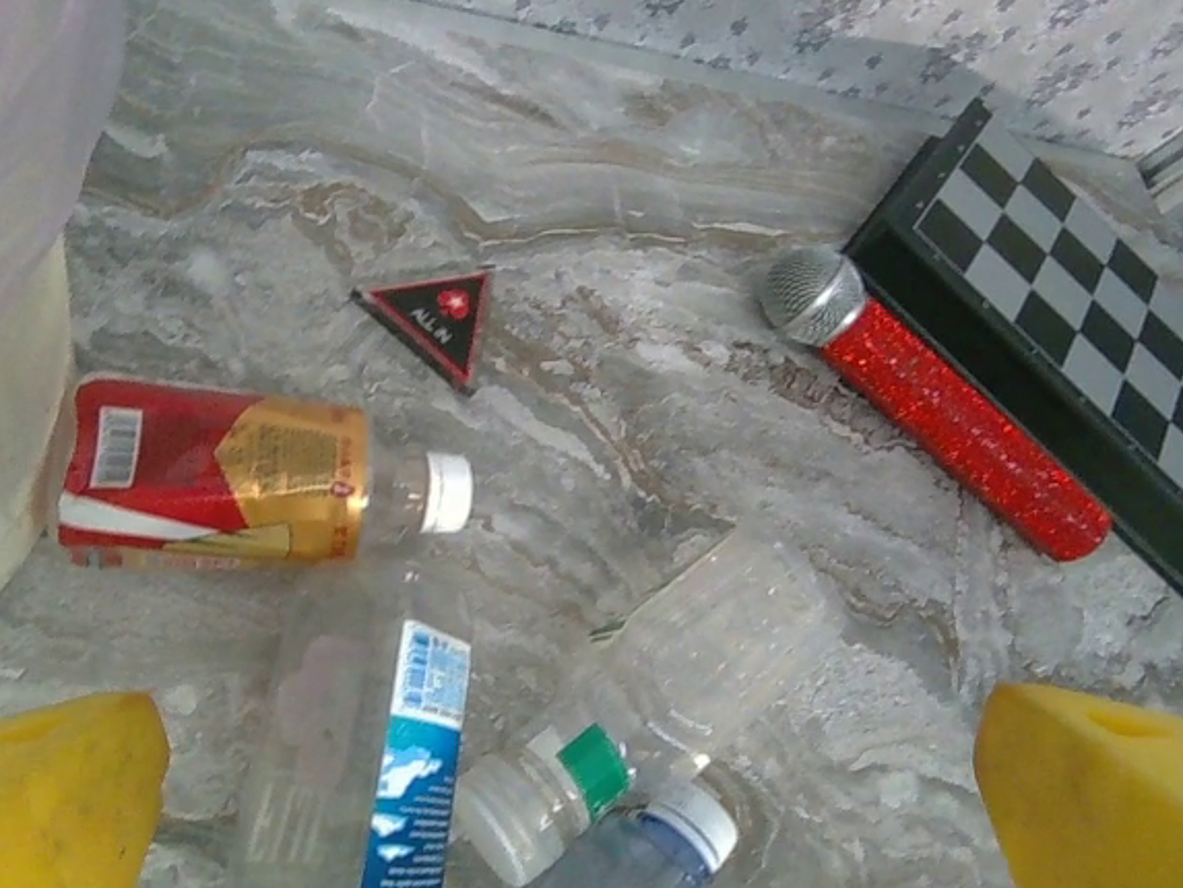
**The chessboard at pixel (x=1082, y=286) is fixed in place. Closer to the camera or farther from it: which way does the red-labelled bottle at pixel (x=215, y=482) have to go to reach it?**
Farther.

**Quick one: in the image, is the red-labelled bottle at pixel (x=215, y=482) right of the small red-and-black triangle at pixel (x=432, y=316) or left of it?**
Left.

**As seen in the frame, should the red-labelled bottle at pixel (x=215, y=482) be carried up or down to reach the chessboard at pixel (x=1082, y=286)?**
Up.

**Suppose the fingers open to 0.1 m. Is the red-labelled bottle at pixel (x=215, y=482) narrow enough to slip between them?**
Yes.

